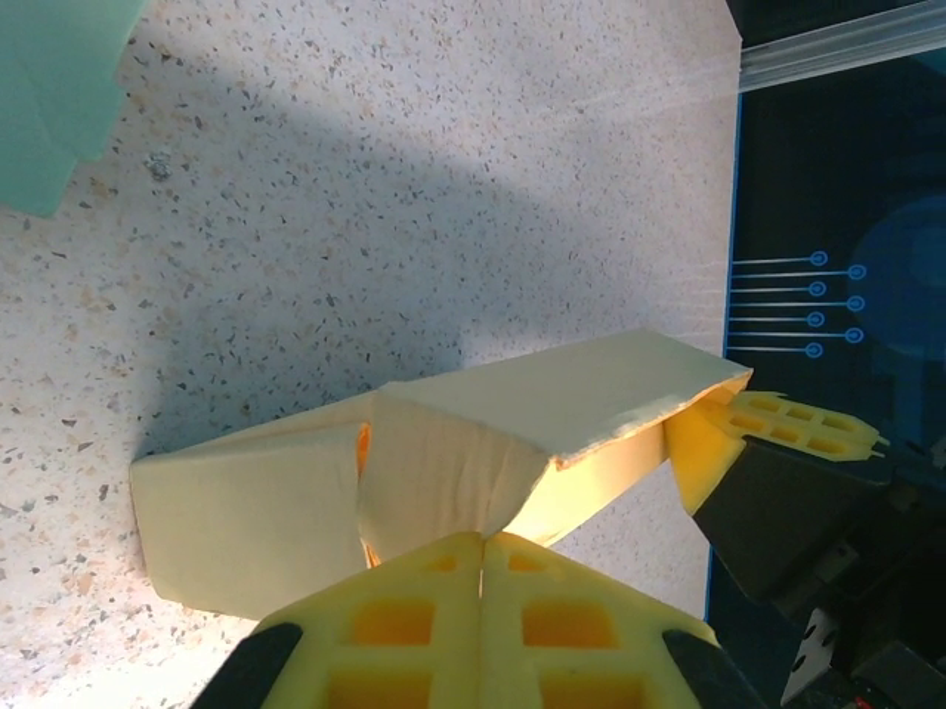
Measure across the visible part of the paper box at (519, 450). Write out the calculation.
Real span ≈ 19.3 cm
Edge pixels: (143, 546), (729, 398)
Span in the image = sqrt((729 - 143)^2 + (546 - 398)^2) = 604 px
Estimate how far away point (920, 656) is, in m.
0.14
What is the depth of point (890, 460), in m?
0.17
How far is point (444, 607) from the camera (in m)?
0.07
